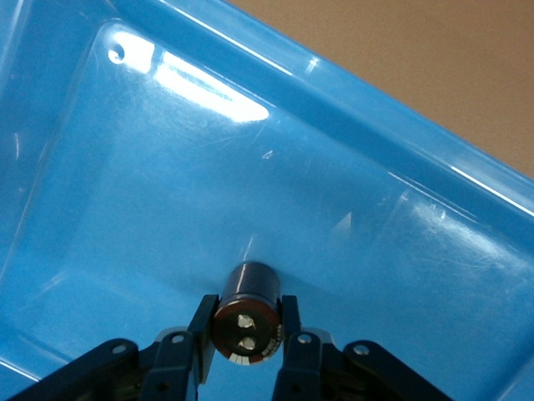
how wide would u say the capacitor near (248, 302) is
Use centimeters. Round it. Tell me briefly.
The estimated width of the capacitor near (248, 302) is 3 centimeters.
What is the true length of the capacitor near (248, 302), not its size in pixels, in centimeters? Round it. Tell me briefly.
At its longest, the capacitor near (248, 302) measures roughly 5 centimeters.
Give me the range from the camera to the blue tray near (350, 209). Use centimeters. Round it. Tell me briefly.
The z-distance from the camera to the blue tray near (350, 209) is 17 centimeters.
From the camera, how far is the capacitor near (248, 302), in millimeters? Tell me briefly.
In camera coordinates, the capacitor near (248, 302) has a depth of 136 millimeters.
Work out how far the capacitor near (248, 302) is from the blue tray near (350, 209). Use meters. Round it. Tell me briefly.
The distance from the capacitor near (248, 302) to the blue tray near (350, 209) is 0.07 meters.
